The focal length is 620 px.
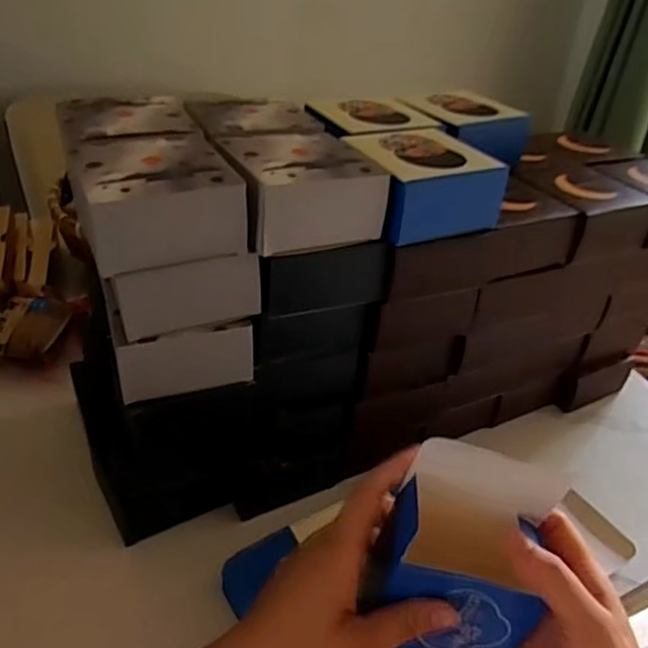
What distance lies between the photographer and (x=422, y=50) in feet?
5.078

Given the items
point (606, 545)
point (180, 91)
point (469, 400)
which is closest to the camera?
point (606, 545)

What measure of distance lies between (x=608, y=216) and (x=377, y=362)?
8.62 inches

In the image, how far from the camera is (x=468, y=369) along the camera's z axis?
52.4 centimetres

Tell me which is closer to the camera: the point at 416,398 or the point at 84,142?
the point at 84,142

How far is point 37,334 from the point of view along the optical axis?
1.995 feet

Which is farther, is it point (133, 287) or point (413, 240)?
point (413, 240)

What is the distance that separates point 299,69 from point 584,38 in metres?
0.699

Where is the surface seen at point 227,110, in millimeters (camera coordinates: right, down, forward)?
(-70, -155, 454)

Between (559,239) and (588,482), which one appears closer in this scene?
(559,239)

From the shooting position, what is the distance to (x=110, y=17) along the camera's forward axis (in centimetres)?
118.1

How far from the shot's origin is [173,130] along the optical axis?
406 mm

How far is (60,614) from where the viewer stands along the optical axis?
0.602 m

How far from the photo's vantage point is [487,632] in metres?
0.352

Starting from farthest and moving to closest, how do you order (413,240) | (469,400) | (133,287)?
(469,400)
(413,240)
(133,287)

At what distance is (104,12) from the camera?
116.9 cm

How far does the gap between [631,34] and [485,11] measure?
1.244ft

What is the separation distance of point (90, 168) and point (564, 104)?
4.998 ft

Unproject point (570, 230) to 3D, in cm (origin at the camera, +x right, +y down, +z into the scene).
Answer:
(19.3, -7.3, 48.7)

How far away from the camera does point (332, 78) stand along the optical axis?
154.0 centimetres

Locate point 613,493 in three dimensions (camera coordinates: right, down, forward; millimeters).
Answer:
(255, 150, 550)

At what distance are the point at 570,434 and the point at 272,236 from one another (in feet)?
1.297

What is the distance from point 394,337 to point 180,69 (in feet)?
3.742
